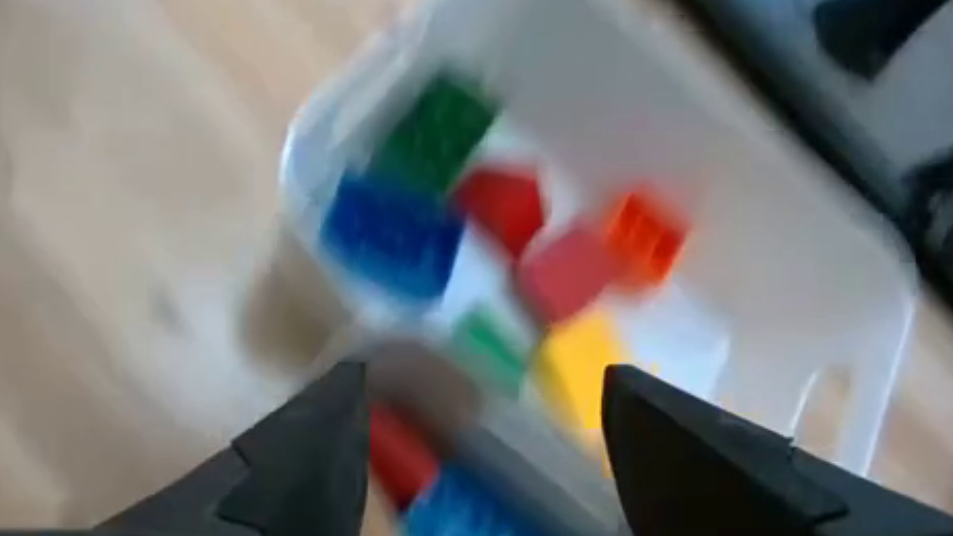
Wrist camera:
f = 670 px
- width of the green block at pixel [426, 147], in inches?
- 1.1 in or so.
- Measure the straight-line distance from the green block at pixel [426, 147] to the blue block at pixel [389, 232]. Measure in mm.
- Close to 40 mm.
